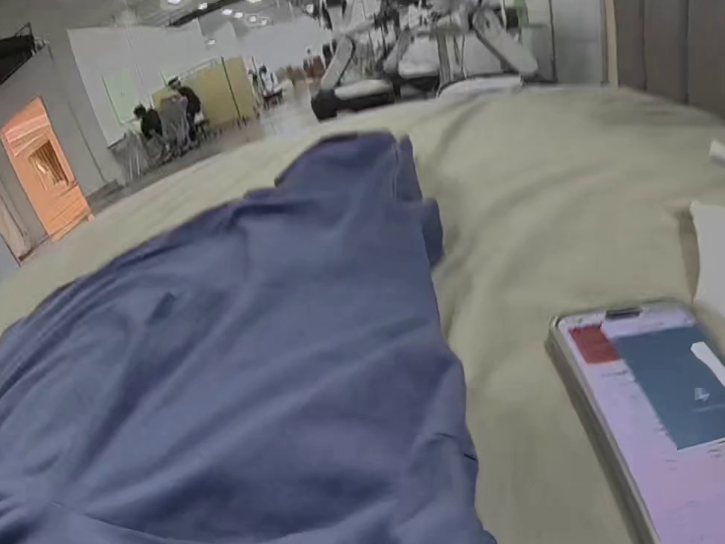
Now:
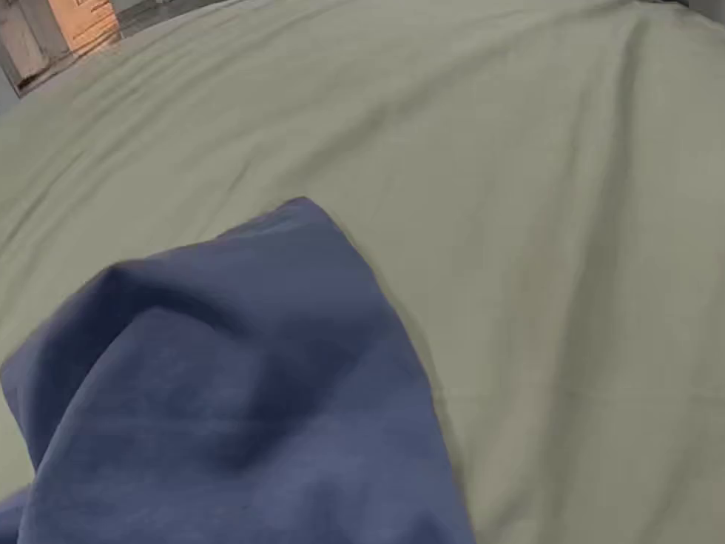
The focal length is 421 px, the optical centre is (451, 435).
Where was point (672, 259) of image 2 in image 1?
[449, 171]
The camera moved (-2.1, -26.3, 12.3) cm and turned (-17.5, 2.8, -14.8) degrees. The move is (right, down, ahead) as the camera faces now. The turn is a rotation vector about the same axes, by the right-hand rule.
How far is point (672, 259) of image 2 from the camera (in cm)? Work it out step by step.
In image 1: (449, 171)
Lens distortion: too large to triangulate
Estimated depth: about 12.8 cm
